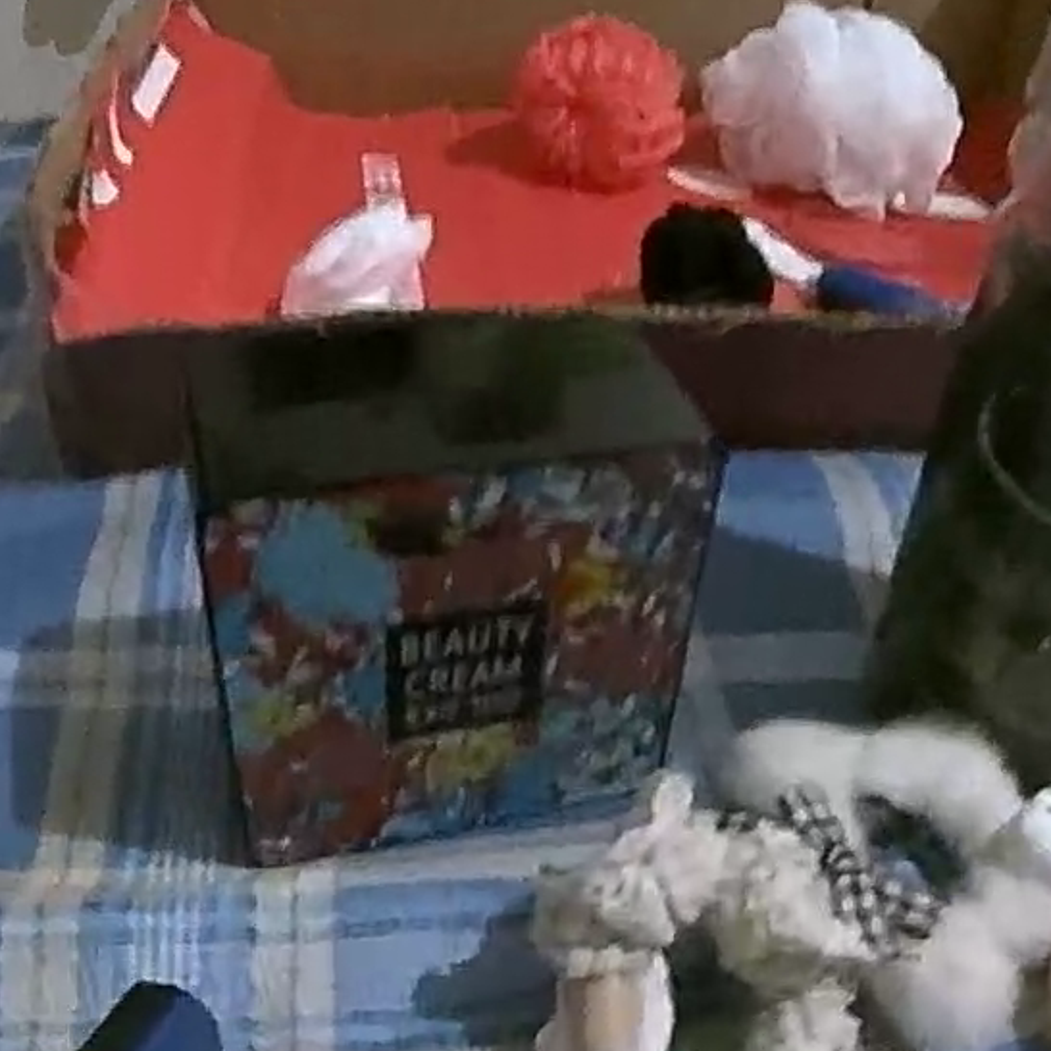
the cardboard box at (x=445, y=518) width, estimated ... 6.6 cm
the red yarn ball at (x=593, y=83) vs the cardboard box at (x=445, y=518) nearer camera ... The cardboard box
